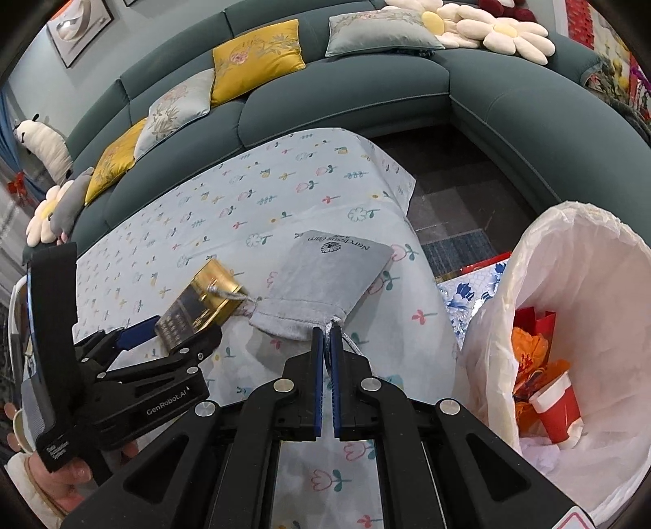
[INFO] required jaw opening for the grey pouch at pixel column 326, row 280: 88 mm
[INFO] the grey pouch at pixel column 326, row 280 z distance from camera: 168 mm
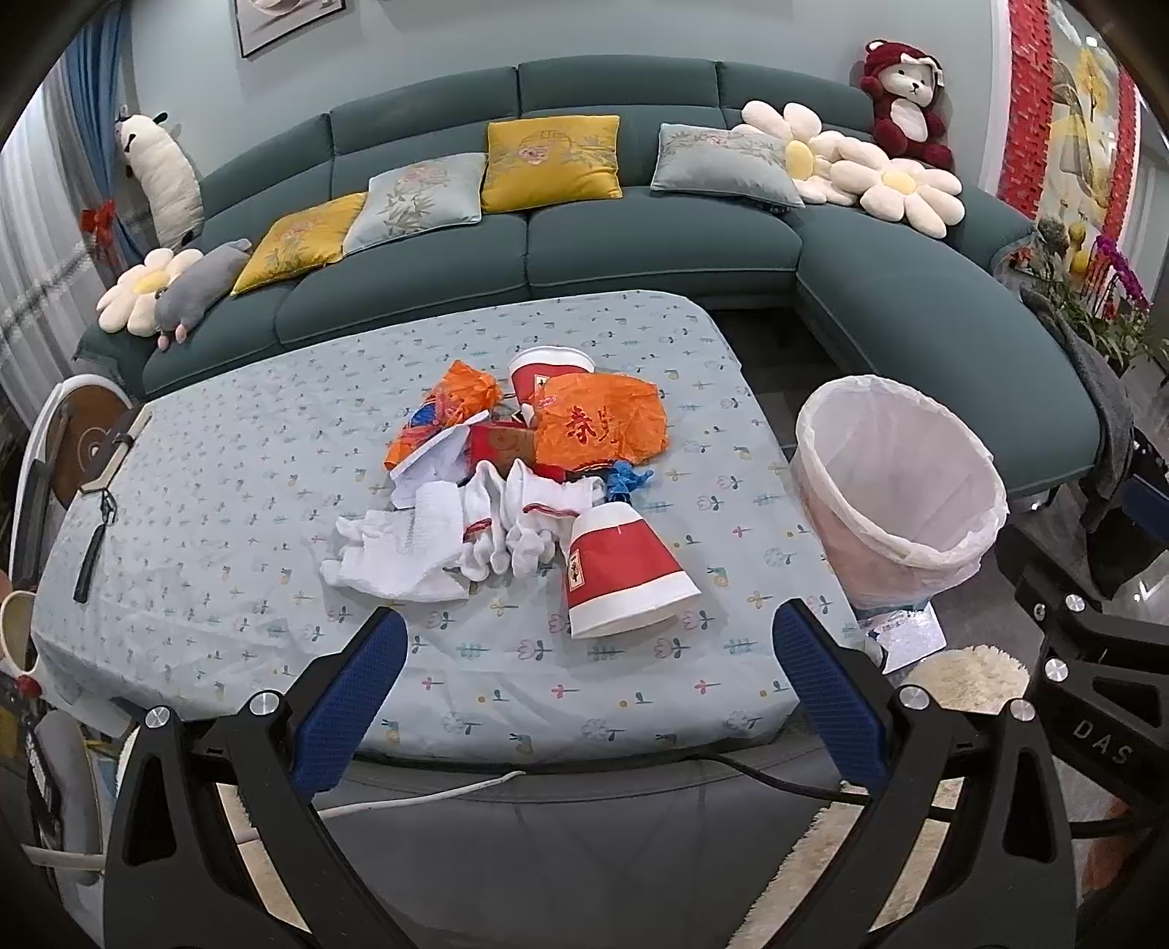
[INFO] required jaw opening for the tipped red-and-white paper cup at pixel column 622, row 574: 77 mm
[INFO] the tipped red-and-white paper cup at pixel column 622, row 574 z distance from camera: 296 mm
